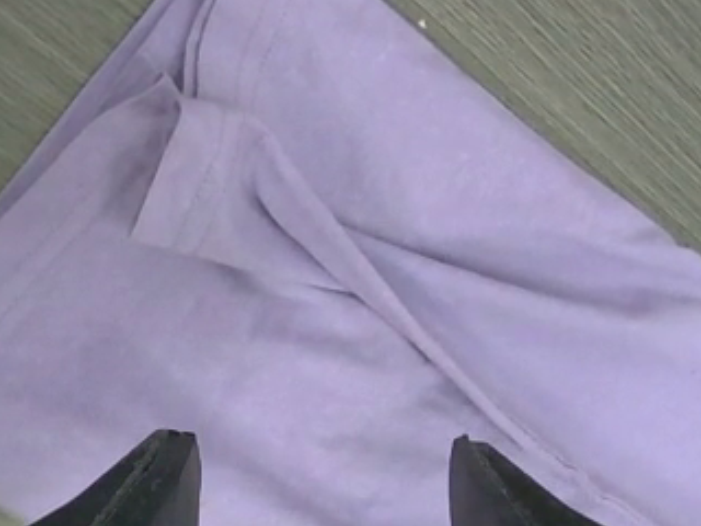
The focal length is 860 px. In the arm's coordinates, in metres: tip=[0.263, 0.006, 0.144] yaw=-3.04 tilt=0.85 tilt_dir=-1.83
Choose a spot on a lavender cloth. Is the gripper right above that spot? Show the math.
Lavender cloth: pixel (283, 242)
Where the gripper would land: (167, 368)
Error right in the picture: about 0.036 m
Error up in the picture: about 0.040 m
Picture right, in the arm's axes = (cos(yaw), sin(yaw)) = (cos(-3.04), sin(-3.04)) = (-0.995, -0.101)
Picture up, in the arm's axes = (-sin(yaw), cos(yaw)) = (0.101, -0.995)
Move = error right * picture right + error up * picture up = 0.036 * (-0.995, -0.101) + 0.040 * (0.101, -0.995) = (-0.032, -0.043) m
Goal = tip + move = (0.263, 0.006) + (-0.032, -0.043) = (0.231, -0.037) m
Distance to move = sqrt((-0.032)^2 + (-0.043)^2) = 0.054 m
Lined up (within 0.02 m)? 0.054 >= 0.02, so no
